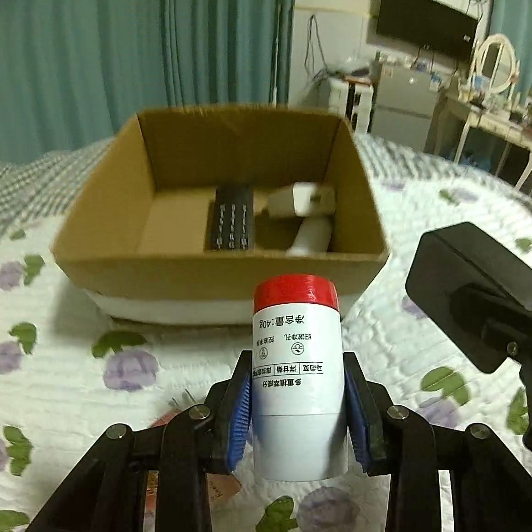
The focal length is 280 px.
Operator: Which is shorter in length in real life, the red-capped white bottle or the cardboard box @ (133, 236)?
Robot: The red-capped white bottle
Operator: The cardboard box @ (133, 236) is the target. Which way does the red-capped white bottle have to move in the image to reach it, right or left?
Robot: Left
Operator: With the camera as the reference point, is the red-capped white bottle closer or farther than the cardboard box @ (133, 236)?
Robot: Closer
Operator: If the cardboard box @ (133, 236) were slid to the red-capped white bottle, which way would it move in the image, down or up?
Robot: Down
